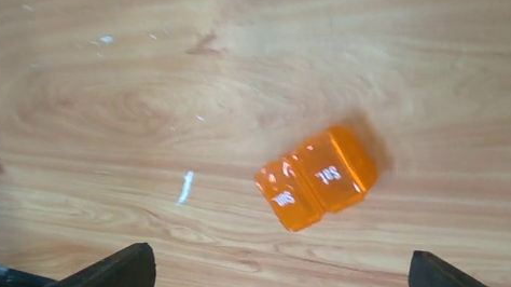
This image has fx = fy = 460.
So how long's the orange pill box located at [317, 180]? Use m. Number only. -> 0.060
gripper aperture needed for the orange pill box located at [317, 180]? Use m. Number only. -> 0.039
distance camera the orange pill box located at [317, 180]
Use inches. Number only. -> 9.4
